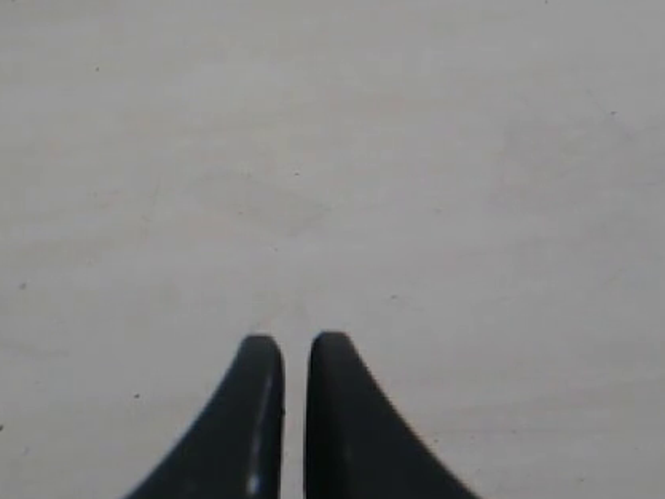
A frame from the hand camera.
depth to the surface at <375, 453> = 8.6 cm
depth to the surface at <528, 83> = 46.8 cm
depth to the surface at <83, 428> = 32.1 cm
depth to the surface at <498, 174> = 41.0 cm
depth to the surface at <268, 267> = 37.6 cm
depth to the surface at <525, 273> = 35.7 cm
camera-to-surface at <155, 485> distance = 7.7 cm
